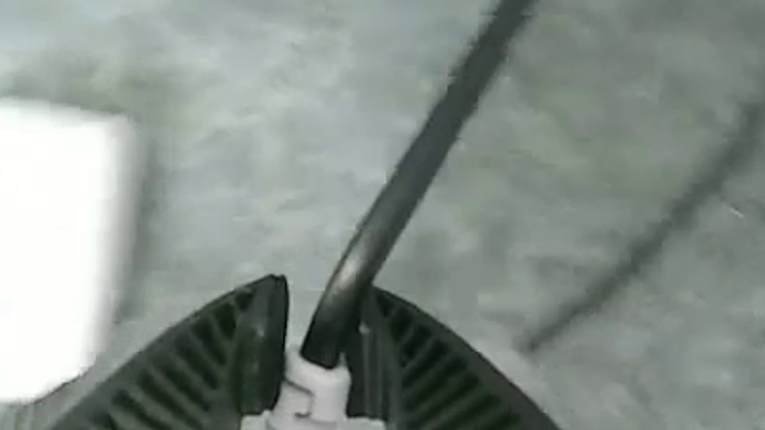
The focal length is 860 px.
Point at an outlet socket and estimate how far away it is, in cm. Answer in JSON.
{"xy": [27, 243], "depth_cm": 15.3}
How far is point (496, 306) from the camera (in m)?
0.177
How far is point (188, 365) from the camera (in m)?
0.105
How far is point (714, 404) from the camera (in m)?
0.181
